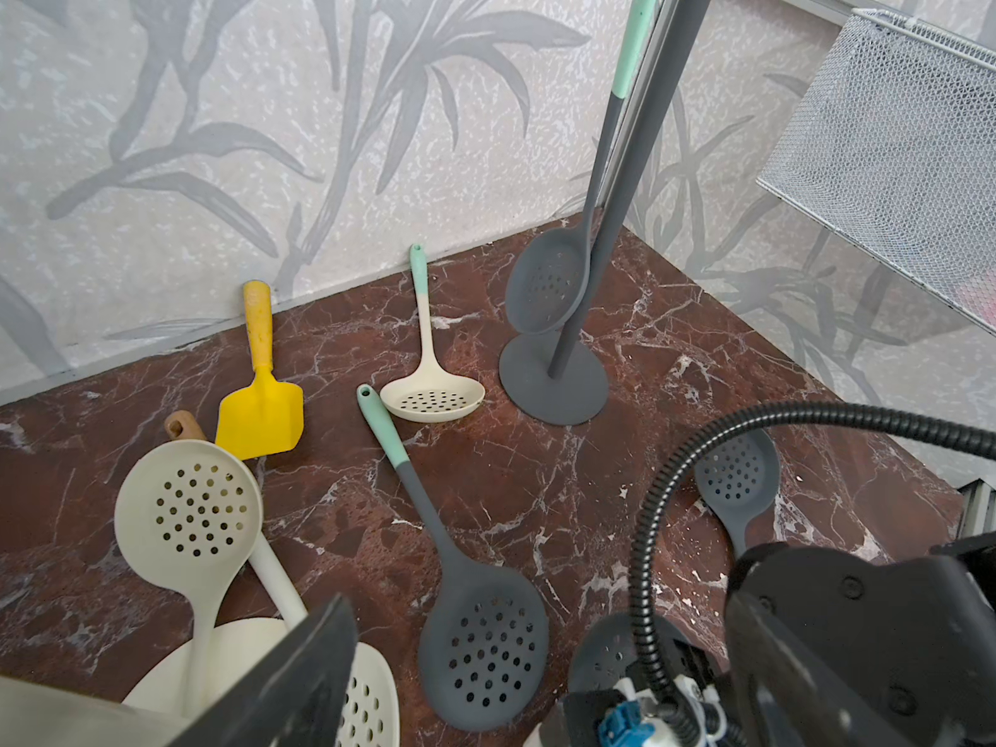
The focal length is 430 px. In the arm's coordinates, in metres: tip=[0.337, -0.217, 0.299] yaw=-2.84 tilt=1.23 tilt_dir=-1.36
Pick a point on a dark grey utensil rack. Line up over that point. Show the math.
Dark grey utensil rack: at (599, 263)
Going straight down, the gripper lands at: (444, 740)
Gap right in the picture ≈ 0.081 m
Gap up in the picture ≈ 0.318 m
Picture right, in the arm's axes = (cos(yaw), sin(yaw)) = (cos(-2.84), sin(-2.84)) = (-0.955, -0.297)
Picture up, in the arm's axes = (-sin(yaw), cos(yaw)) = (0.297, -0.955)
Move = gap right × picture right + gap up × picture up = 0.081 × (-0.955, -0.297) + 0.318 × (0.297, -0.955) = (0.017, -0.328) m
Target = tip + move = (0.337, -0.217) + (0.017, -0.328) = (0.354, -0.545) m
Length of the move = √(0.017² + (-0.328)²) = 0.328 m
Lined up to begin with (within 0.02 m)? 0.328 ≥ 0.02, so no
